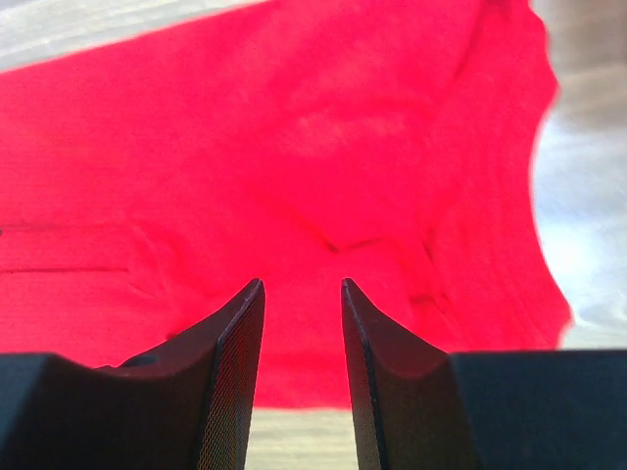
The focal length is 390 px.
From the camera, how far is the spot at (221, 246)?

The spot at (221, 246) sits about 25.1 cm away.

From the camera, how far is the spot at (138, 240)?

The spot at (138, 240) sits about 26.3 cm away.

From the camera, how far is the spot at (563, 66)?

The spot at (563, 66) sits about 19.5 cm away.

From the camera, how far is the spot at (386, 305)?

The spot at (386, 305) sits about 23.9 cm away.

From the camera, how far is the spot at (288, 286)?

The spot at (288, 286) sits about 24.9 cm away.

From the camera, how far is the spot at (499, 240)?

The spot at (499, 240) sits about 21.7 cm away.

